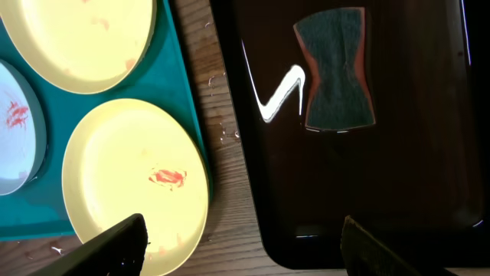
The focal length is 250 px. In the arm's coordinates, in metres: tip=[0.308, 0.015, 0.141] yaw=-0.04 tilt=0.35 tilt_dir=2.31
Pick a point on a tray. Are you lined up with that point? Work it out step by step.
Tray: at (33, 211)
Spot straight below the gripper: (282, 147)
Gap right in the picture ~ -0.347 m
Gap up in the picture ~ -0.118 m
Picture right, in the arm's axes = (cos(yaw), sin(yaw)) = (cos(-0.04), sin(-0.04)) = (0.999, -0.040)
Picture up, in the arm's axes = (-sin(yaw), cos(yaw)) = (0.040, 0.999)
Move = gap right * picture right + gap up * picture up = -0.347 * (0.999, -0.040) + (-0.118) * (0.040, 0.999) = (-0.351, -0.104) m
New position = tip + move = (0.308, 0.015) + (-0.351, -0.104) = (-0.043, -0.089) m
Distance to move = sqrt((-0.351)**2 + (-0.104)**2) = 0.366 m
Lined up (within 0.02 m)? 0.366 >= 0.02, so no
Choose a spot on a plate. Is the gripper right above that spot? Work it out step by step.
Plate: at (133, 172)
Spot straight below the gripper: (282, 147)
Gap right in the picture ~ -0.163 m
Gap up in the picture ~ -0.039 m
Picture right, in the arm's axes = (cos(yaw), sin(yaw)) = (cos(-0.04), sin(-0.04)) = (0.999, -0.040)
Picture up, in the arm's axes = (-sin(yaw), cos(yaw)) = (0.040, 0.999)
Move = gap right * picture right + gap up * picture up = -0.163 * (0.999, -0.040) + (-0.039) * (0.040, 0.999) = (-0.164, -0.032) m
New position = tip + move = (0.308, 0.015) + (-0.164, -0.032) = (0.144, -0.017) m
Distance to move = sqrt((-0.164)**2 + (-0.032)**2) = 0.167 m
Lined up (within 0.02 m)? 0.167 >= 0.02, so no
